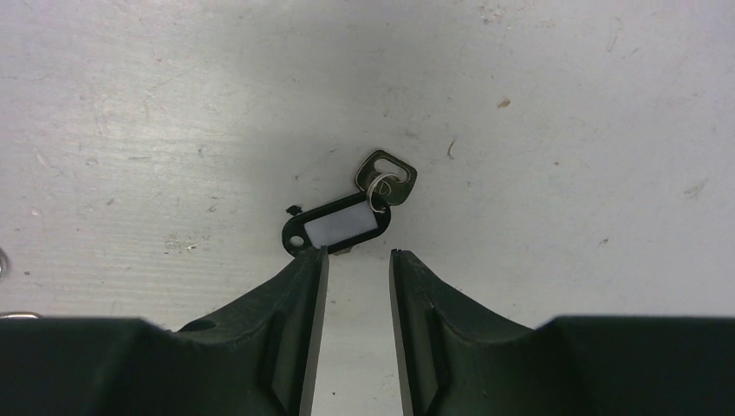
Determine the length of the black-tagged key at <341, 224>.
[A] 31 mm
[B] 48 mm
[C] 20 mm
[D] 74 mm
B
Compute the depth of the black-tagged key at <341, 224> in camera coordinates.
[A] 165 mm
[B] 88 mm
A
